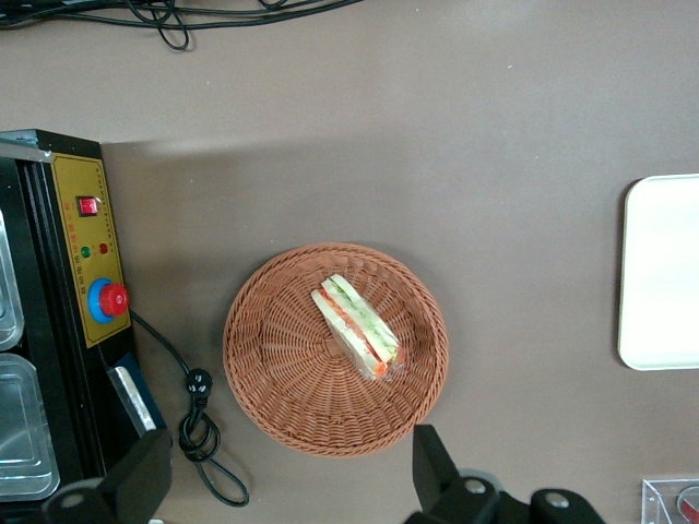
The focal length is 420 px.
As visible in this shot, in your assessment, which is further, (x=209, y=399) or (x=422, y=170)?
(x=209, y=399)

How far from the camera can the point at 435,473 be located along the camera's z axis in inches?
4.64

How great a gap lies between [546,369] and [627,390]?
12.0 centimetres

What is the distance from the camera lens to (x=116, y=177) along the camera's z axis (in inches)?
22.84

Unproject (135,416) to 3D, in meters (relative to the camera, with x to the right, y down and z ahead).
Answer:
(-0.269, 0.185, 0.523)

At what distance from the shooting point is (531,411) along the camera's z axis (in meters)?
0.611

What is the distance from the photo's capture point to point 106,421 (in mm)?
521

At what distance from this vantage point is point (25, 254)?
0.452 metres

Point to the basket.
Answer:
[284,371]

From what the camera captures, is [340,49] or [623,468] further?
[623,468]

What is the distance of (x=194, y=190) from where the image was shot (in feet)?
1.899

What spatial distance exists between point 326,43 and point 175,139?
0.777 feet

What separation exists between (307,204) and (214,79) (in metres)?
0.203

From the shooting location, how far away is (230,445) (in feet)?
2.093

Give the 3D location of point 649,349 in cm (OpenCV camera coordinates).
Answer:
(41.4, 11.5, 58.7)

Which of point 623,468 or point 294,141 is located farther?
point 623,468

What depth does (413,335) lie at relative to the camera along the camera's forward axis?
58.0cm

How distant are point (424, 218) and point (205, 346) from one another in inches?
14.22
